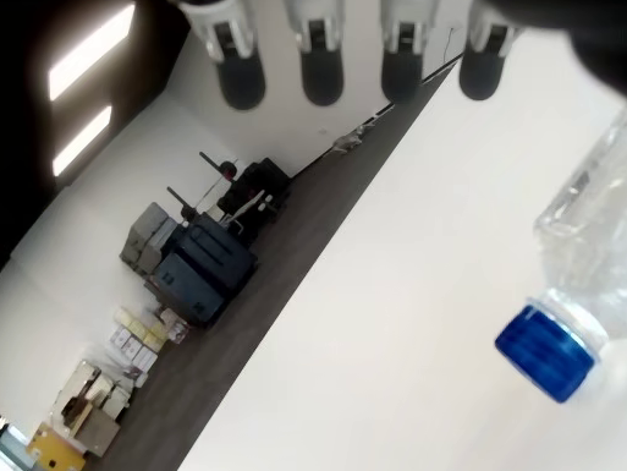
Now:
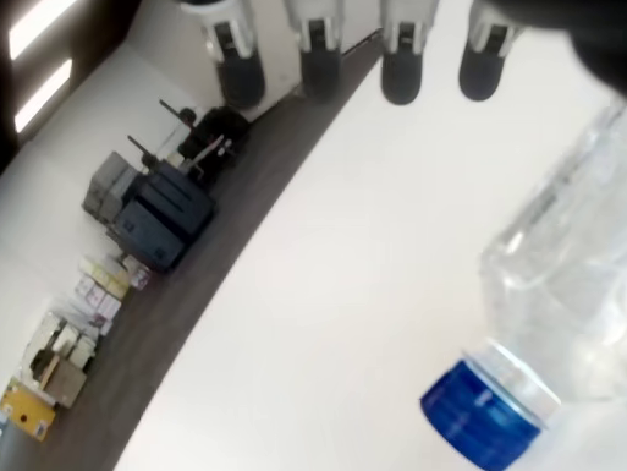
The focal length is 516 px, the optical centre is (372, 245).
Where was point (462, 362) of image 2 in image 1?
[529, 306]
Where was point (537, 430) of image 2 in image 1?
[592, 361]
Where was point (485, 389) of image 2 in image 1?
[551, 322]
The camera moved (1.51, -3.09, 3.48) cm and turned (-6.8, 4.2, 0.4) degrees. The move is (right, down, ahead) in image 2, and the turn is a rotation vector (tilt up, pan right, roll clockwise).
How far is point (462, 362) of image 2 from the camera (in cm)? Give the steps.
Match in image 1: (529, 306)
Lens distortion: too large to triangulate
Estimated depth ≈ 12.9 cm
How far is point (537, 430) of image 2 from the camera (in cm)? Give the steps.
Match in image 1: (592, 361)
Lens distortion: too large to triangulate
Estimated depth ≈ 12.2 cm
